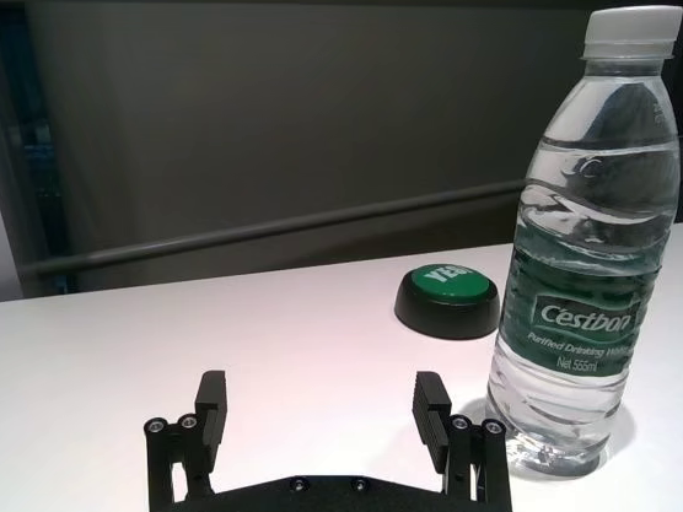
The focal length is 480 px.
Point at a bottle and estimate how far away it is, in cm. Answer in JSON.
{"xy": [598, 199], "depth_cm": 20.5}
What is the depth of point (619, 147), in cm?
19.8
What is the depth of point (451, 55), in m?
0.933
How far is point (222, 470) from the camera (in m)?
0.262
